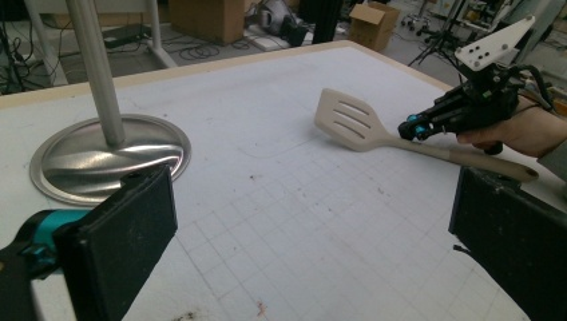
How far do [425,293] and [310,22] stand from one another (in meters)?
3.35

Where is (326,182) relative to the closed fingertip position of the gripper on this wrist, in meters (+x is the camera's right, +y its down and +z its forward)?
(0.039, 0.018, 0.215)

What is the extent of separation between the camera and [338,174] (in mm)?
343

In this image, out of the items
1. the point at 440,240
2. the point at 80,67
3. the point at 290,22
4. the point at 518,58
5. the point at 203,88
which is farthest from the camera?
the point at 518,58

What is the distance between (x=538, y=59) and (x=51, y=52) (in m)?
4.48

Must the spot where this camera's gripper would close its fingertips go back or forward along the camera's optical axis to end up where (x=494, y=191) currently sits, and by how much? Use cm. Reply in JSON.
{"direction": "back", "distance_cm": 3.8}

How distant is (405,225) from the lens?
0.982 ft

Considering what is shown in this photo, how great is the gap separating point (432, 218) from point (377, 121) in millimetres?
147

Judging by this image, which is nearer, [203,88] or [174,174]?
[174,174]

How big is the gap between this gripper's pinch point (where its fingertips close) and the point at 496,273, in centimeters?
6.4

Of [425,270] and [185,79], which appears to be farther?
[185,79]

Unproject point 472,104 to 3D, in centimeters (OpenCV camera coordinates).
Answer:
(23.6, -6.9, 36.1)

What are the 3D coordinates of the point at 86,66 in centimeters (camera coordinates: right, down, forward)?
(-16.5, -7.9, 24.1)

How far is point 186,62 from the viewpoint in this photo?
195.4 centimetres

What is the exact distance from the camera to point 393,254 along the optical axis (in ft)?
0.88

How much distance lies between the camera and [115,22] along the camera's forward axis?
83.96 inches

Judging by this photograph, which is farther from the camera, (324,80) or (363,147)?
(324,80)

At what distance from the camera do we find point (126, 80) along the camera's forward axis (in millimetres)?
428

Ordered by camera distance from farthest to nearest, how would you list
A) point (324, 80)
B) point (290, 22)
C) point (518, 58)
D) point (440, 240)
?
point (518, 58)
point (290, 22)
point (324, 80)
point (440, 240)

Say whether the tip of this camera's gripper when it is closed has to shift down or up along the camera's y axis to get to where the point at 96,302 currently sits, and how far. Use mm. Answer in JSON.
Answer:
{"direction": "down", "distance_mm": 22}

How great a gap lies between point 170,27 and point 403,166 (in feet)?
8.42

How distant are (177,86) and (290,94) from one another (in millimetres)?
177

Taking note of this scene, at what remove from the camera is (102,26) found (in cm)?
211.7

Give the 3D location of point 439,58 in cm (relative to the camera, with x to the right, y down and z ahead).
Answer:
(159.6, -105.0, 295.9)

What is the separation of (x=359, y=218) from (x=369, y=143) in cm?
12.6

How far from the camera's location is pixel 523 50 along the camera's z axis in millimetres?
2971

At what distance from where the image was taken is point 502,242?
0.07 metres
